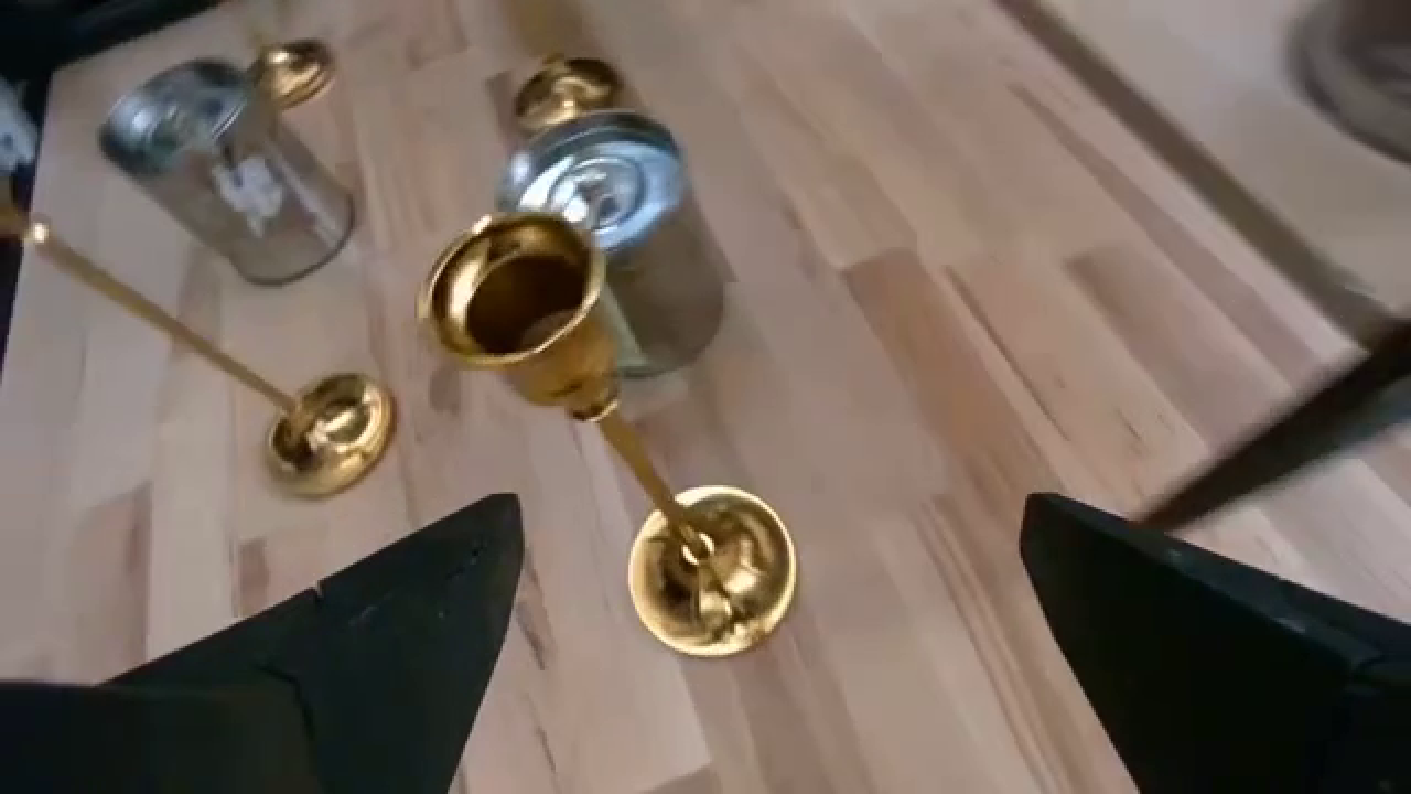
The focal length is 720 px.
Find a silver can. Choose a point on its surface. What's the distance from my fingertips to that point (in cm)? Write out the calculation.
Where the fingertips would meet: pixel (791, 523), depth ≈ 10.9 cm
Silver can: pixel (192, 135), depth ≈ 33.4 cm
Forward = object depth − fingertip depth = 33.4 − 10.9 = 22.5 cm
Right of the fingertips ≈ -26.1 cm
Down from the fingertips ≈ -14.4 cm
Distance = √(forward² + right² + down²) = √(22.5² + (-26.1)² + (-14.4)²) = 37.3 cm
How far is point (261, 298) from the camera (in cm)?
40.2
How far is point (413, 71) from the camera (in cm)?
47.9
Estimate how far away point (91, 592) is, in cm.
33.2
